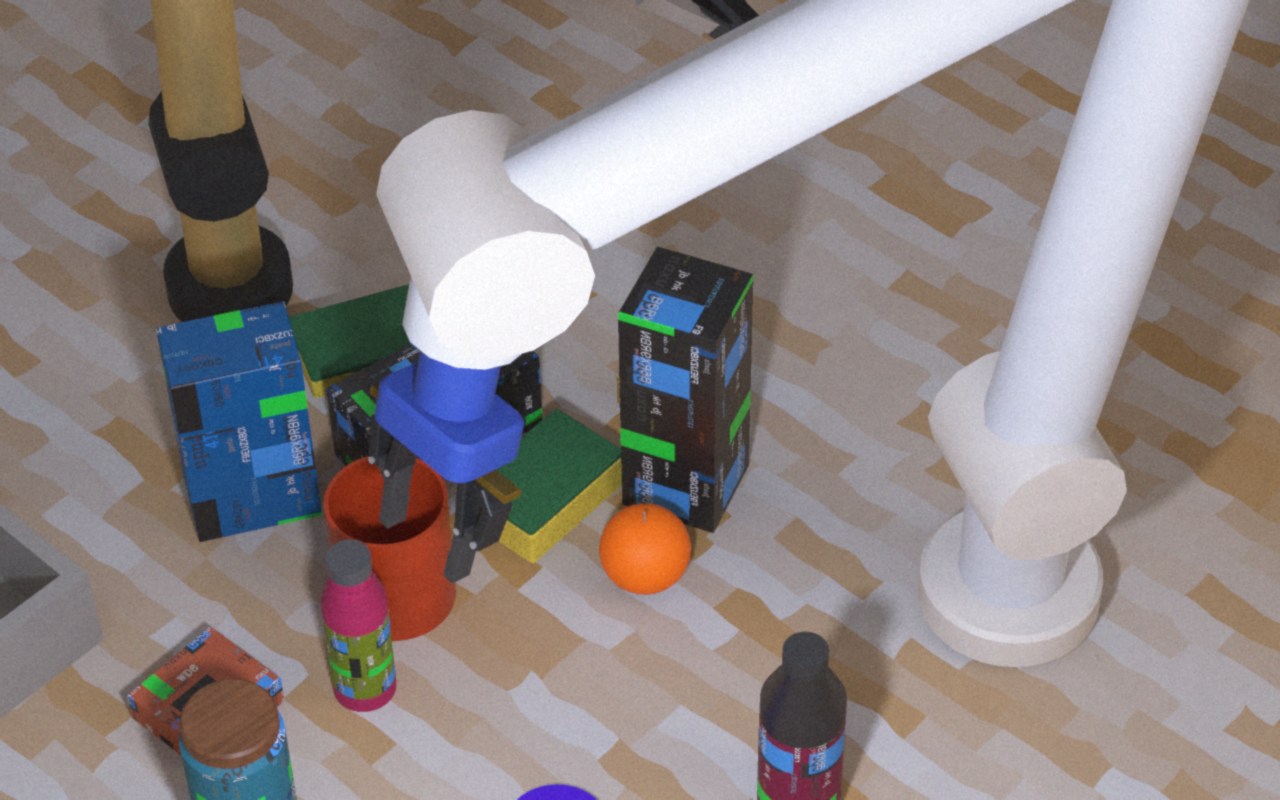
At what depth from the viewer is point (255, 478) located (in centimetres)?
219.4

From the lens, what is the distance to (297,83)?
2564mm

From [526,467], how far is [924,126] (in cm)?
51.6

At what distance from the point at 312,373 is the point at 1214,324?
2.291 ft

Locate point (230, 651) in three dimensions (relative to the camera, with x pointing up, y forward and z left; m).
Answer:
(-0.176, 2.125, 0.286)

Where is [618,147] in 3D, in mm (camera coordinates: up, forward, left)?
(143, 1723, 12)

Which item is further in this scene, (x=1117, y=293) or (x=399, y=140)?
(x=399, y=140)

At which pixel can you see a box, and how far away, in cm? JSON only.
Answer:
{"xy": [241, 420], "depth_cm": 214.6}

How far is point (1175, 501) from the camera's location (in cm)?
224.5

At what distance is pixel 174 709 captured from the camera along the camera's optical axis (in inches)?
82.37

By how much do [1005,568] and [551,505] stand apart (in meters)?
0.333

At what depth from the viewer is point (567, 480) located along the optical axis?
221.4cm

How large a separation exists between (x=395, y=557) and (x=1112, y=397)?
582 mm

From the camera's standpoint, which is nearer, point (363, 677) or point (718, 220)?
point (363, 677)

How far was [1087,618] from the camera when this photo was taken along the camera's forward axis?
213.7 centimetres

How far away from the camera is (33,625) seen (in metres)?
2.096

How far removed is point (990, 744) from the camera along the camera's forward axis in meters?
2.099
